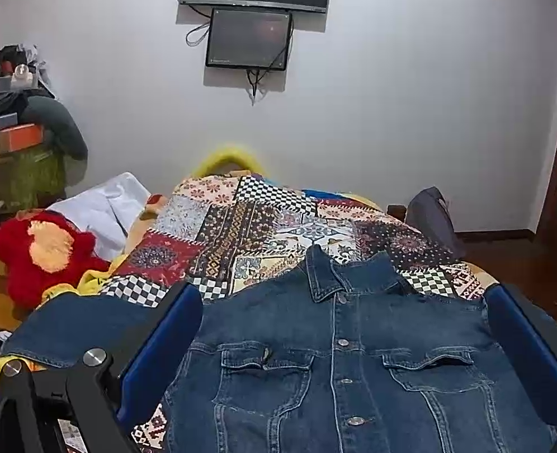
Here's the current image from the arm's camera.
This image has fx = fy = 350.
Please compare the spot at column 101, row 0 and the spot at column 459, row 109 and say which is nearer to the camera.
Looks like the spot at column 101, row 0.

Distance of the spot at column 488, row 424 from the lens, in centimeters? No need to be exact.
It's about 26 centimetres away.

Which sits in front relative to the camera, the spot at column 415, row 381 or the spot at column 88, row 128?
Looks like the spot at column 415, row 381.

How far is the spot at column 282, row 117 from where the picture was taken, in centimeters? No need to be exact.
Depth: 171 centimetres.

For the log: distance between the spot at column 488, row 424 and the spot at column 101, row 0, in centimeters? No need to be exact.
That's roughly 214 centimetres.

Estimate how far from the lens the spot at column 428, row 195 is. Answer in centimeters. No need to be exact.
Roughly 180 centimetres.

